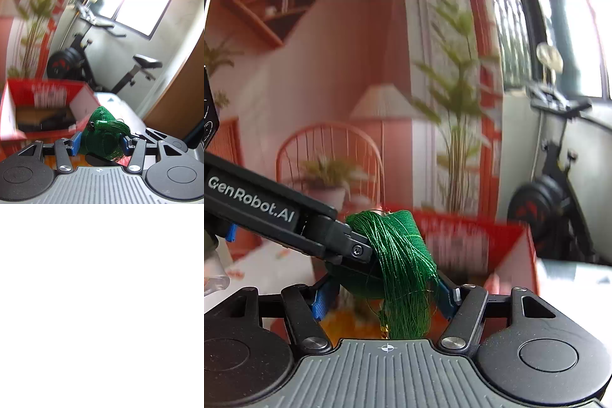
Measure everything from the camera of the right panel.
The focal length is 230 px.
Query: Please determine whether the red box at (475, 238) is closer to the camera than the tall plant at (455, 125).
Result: Yes
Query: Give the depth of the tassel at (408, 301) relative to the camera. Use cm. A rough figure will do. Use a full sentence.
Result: From the viewpoint of this photo, the tassel at (408, 301) is 12 centimetres away.
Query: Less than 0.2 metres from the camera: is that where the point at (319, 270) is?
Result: No
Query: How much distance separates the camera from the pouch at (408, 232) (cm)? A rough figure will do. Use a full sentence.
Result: The pouch at (408, 232) sits 14 centimetres from the camera.
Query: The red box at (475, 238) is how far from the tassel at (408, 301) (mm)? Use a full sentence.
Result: From the tassel at (408, 301) to the red box at (475, 238) it is 345 millimetres.
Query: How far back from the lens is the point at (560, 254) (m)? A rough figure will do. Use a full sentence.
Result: The point at (560, 254) appears at a camera distance of 0.89 metres.
